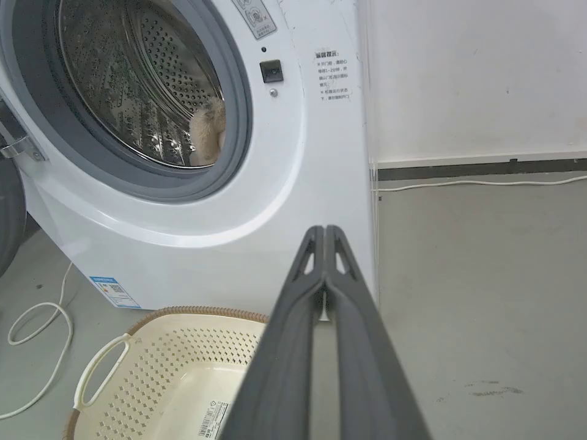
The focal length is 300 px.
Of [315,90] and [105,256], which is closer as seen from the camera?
[315,90]

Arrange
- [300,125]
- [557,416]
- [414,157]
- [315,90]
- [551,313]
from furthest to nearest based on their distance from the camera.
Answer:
1. [414,157]
2. [551,313]
3. [557,416]
4. [300,125]
5. [315,90]

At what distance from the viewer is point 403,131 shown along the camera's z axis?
836 mm

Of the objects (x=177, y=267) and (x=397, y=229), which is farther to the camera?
(x=397, y=229)

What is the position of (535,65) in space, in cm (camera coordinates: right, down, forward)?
(58.2, -37.5, 65.7)

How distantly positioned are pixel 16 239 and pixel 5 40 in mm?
299

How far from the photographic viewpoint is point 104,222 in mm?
536

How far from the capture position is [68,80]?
0.476m

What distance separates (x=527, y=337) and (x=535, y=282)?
0.134 metres

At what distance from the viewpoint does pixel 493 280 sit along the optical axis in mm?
594

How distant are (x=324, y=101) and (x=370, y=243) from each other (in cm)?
20.8

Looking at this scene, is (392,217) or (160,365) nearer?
(160,365)

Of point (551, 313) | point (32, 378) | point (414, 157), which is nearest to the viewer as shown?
point (551, 313)

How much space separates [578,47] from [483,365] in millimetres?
744

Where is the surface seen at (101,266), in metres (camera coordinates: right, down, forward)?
(-0.384, 0.092, 0.621)

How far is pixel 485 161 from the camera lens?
32.06 inches

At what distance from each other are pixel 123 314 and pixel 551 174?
1202 mm

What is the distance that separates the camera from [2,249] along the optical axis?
0.487 metres

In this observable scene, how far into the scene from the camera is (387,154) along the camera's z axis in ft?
2.926

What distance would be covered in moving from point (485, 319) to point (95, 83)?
820 mm

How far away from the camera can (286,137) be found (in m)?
0.365

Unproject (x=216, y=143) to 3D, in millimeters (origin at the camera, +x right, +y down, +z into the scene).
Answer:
(-133, -131, 522)

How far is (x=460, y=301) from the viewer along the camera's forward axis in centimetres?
57.6
